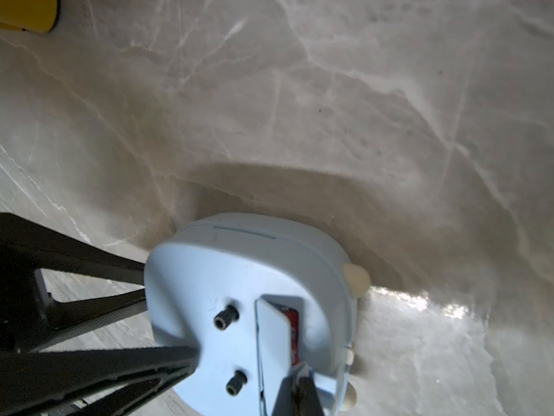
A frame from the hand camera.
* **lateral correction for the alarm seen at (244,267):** Left.
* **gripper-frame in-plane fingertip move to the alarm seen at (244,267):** 1.9 centimetres left, then 3.4 centimetres up.
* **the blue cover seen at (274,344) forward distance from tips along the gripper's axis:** 1.2 centimetres.
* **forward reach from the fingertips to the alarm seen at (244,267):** 2.0 centimetres.
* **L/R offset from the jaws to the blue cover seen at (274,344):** 0.8 centimetres left.
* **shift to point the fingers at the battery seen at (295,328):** 0.0 centimetres left, then 1.7 centimetres up.
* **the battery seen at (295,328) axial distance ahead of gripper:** 1.1 centimetres.
